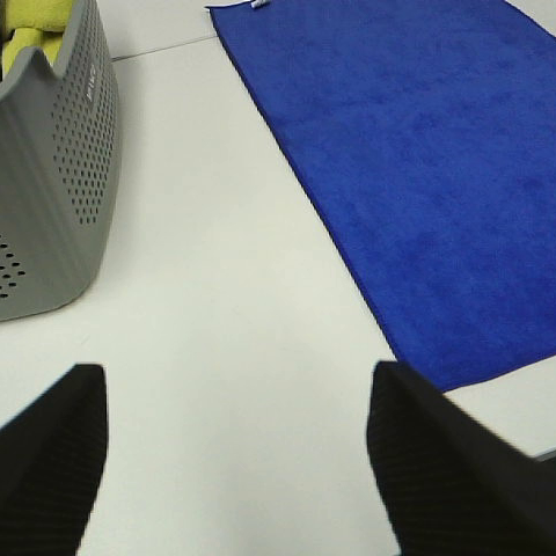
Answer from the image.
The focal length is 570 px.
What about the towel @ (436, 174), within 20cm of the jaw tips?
no
